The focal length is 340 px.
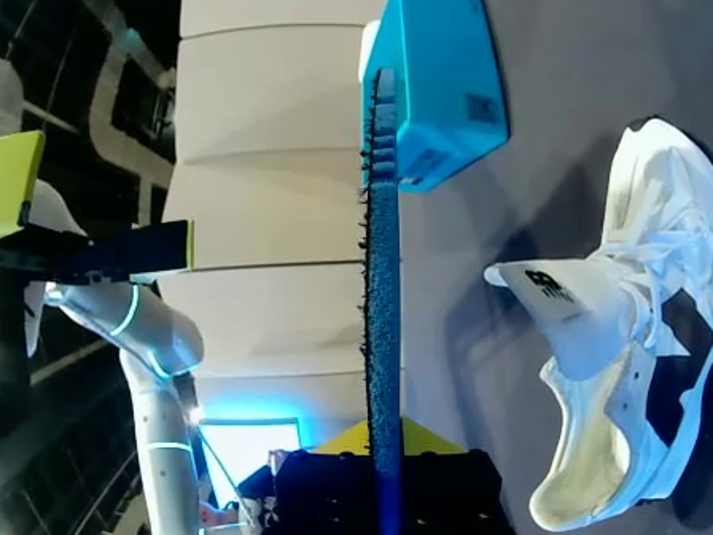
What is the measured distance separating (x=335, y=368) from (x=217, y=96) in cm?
180.1

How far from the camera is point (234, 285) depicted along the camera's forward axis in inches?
65.55

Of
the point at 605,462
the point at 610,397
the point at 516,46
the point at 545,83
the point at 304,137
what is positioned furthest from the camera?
the point at 304,137

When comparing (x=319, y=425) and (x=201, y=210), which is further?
(x=319, y=425)

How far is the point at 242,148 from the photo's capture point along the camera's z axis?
183.8 cm

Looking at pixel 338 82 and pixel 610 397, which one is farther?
pixel 338 82

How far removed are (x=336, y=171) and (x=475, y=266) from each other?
1485mm

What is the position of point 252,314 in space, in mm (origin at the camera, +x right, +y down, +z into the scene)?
(-570, 246, 1754)

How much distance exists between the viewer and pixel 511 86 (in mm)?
367

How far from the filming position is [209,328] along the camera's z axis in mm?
1767

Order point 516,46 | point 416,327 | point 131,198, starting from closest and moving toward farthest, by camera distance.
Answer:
point 516,46, point 416,327, point 131,198

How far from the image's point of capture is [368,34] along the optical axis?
61.53 inches

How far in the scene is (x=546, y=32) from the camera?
0.27 meters

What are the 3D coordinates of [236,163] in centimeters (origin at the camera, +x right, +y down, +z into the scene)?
(-71.1, -61.7, 182.2)

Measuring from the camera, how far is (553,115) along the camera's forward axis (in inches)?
11.70

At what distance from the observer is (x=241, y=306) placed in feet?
5.66

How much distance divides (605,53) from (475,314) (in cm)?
43.0

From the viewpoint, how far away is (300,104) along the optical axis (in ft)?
5.83

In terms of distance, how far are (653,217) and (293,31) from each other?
208.3 cm

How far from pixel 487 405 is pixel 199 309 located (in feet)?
5.38

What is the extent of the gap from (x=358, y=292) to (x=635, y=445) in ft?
5.47

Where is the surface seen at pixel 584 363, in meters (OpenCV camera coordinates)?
(0.095, 0.039, 0.113)

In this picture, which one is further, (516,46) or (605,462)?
(516,46)
